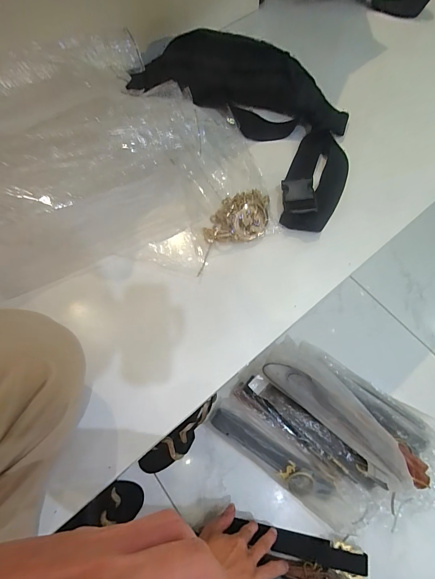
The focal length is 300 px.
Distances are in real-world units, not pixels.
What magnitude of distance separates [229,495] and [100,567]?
19.43 inches

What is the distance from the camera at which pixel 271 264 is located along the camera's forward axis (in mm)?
399

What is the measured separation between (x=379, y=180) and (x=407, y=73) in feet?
0.793

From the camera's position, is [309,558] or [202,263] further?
[309,558]

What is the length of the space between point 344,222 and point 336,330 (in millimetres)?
331

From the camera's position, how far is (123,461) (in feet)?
1.014

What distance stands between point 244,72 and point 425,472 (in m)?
0.715

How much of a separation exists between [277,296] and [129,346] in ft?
0.629

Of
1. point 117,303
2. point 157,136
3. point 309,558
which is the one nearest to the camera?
point 117,303

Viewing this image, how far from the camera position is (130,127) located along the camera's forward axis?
0.406 meters

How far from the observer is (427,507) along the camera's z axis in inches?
20.83

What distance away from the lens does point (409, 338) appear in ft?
2.194

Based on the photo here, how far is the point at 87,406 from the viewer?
0.331 meters

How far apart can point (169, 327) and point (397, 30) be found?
70.4 centimetres

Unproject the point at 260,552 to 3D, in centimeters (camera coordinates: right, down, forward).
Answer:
(6.6, 41.0, 46.6)

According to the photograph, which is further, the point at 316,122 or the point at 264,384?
the point at 264,384

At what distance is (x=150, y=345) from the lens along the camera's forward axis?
35.9 cm

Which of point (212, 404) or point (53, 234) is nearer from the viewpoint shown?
point (53, 234)

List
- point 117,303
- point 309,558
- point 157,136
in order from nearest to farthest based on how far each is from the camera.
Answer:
point 117,303
point 157,136
point 309,558

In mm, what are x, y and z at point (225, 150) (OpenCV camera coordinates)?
(12, -210, 450)

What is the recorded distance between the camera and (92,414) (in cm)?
32.8

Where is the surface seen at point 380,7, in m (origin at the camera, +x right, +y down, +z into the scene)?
(0.339, -0.587, 0.622)

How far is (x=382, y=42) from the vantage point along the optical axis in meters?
0.563
